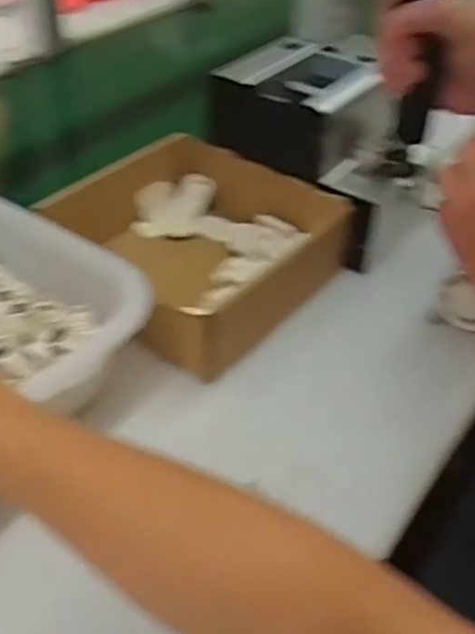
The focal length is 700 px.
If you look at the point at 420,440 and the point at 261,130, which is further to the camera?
the point at 261,130

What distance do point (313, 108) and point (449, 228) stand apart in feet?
0.509

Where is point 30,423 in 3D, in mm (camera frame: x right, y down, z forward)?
(-95, 48, 326)

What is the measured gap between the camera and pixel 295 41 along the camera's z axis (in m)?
0.657

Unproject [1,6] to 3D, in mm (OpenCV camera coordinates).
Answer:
(-353, -464, 1028)

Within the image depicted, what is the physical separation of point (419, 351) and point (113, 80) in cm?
85.0

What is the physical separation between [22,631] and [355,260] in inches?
14.90

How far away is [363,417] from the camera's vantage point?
0.516m

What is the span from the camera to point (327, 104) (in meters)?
0.562

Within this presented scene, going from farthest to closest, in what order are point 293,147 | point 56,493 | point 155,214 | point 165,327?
point 155,214, point 293,147, point 165,327, point 56,493

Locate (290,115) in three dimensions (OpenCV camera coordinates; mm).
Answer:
(44, -169, 581)

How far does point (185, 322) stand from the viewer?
49.7 cm

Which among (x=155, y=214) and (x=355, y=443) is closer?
(x=355, y=443)

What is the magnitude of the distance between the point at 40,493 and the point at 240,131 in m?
0.401

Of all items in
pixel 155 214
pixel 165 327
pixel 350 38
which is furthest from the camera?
pixel 350 38

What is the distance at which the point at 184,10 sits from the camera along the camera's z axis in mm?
1204

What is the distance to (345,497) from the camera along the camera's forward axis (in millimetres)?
478

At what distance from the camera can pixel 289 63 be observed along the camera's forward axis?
0.644m

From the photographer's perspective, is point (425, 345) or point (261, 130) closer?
point (425, 345)

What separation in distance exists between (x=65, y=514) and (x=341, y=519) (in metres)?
0.213

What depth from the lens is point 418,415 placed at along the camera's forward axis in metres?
0.508

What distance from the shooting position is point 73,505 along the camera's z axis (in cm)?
32.1

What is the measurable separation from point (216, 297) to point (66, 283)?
117 millimetres
